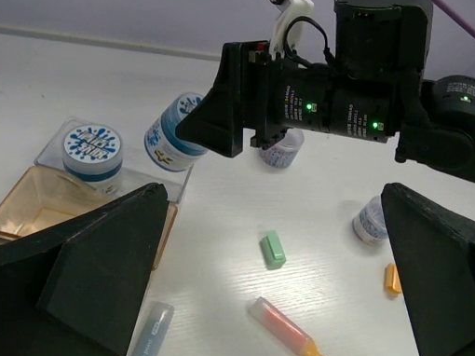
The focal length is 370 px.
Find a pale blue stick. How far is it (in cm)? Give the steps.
Pixel: (150, 331)
Endpoints: (140, 333), (162, 342)
Size in the image = √((162 - 140)² + (342 - 333)²) = 24 px
True size ≈ 2.5 cm
Depth = focal length · true size / size in the image = 370 · 2.5 / 24 = 38.5 cm
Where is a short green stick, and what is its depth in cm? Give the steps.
Pixel: (273, 249)
Endpoints: (265, 232), (278, 269)
Size in the image = √((278 - 265)² + (269 - 232)²) = 39 px
True size ≈ 4.9 cm
Depth = focal length · true size / size in the image = 370 · 4.9 / 39 = 46.5 cm
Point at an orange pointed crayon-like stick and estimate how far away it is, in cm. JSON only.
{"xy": [285, 329], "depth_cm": 41.4}
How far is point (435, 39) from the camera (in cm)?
88.9
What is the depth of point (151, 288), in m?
0.401
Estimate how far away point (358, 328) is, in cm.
45.5
